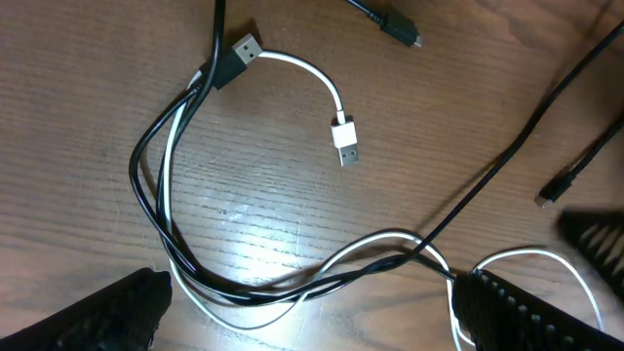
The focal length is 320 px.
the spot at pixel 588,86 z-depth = 21.2 centimetres
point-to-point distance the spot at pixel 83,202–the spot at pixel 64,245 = 3.3 centimetres
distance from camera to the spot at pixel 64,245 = 19.6 centimetres
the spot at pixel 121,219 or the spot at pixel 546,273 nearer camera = the spot at pixel 121,219
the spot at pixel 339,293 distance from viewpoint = 23.9 centimetres
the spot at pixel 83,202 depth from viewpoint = 19.0 centimetres
